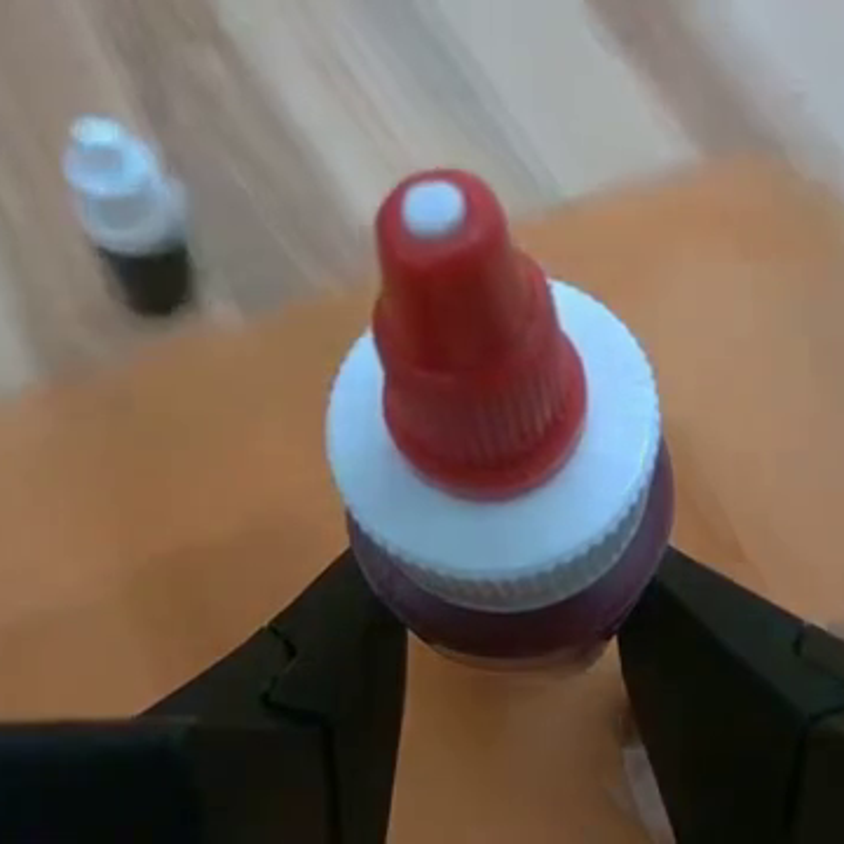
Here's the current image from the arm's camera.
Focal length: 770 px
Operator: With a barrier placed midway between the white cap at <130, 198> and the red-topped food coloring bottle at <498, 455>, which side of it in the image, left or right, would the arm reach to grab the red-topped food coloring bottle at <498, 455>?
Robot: right
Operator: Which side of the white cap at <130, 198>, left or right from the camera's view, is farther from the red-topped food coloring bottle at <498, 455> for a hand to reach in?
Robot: left
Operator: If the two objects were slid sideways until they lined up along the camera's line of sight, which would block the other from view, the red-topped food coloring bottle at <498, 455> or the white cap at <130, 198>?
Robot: the red-topped food coloring bottle
